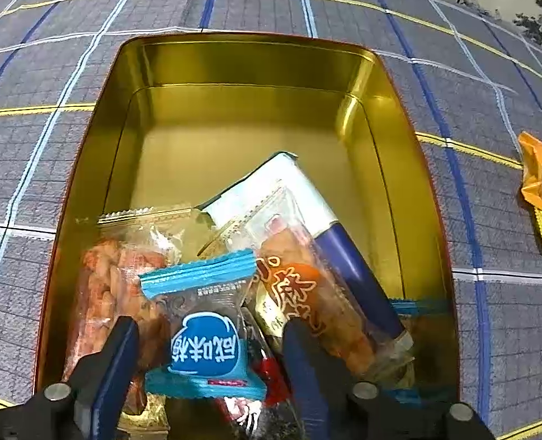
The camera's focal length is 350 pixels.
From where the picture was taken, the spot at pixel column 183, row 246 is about 14.5 centimeters away.
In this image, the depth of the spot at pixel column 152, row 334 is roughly 11.9 centimeters.
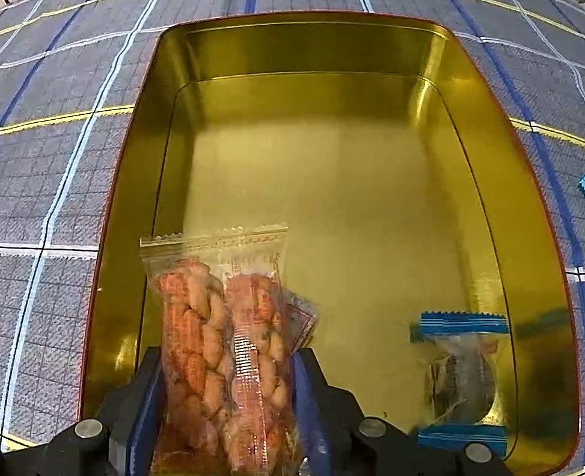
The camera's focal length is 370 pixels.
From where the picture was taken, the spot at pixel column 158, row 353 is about 10.1 centimeters away.
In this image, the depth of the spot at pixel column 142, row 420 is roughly 7.3 centimeters.
